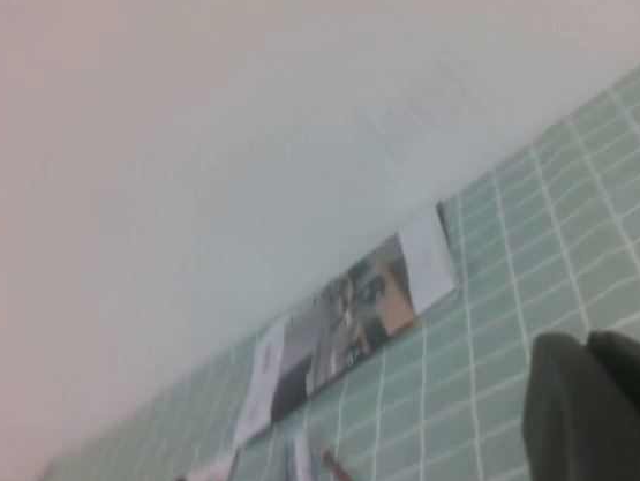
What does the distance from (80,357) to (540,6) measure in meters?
0.781

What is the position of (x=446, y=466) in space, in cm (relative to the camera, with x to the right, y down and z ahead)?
(9.1, 16.3, 50.0)

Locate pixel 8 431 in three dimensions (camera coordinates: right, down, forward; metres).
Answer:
(-0.514, 0.317, 1.145)

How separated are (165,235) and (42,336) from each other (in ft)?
0.913

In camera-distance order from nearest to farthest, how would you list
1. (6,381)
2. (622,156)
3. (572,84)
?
(622,156) < (572,84) < (6,381)

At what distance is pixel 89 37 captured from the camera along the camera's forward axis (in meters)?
0.774

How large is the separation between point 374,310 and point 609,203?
26.4cm

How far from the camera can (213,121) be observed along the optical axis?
2.666ft

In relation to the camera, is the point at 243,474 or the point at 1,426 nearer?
the point at 243,474

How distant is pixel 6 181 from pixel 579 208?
67.8 cm

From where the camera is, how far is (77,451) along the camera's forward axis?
118.8 cm

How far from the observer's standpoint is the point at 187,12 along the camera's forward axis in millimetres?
748

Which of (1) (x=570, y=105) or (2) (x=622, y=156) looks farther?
(1) (x=570, y=105)

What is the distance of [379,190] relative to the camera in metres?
0.839

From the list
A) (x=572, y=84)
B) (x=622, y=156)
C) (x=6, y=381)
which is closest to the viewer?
(x=622, y=156)

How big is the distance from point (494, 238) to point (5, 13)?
1.889ft

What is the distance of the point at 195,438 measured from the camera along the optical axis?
869 millimetres

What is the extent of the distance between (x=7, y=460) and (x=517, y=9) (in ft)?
3.491

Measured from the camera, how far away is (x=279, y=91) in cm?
78.5

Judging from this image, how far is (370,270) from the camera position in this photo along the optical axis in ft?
2.746

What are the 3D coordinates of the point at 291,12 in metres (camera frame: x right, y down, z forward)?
(-0.030, -0.238, 0.736)

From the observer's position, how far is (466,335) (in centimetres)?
60.5
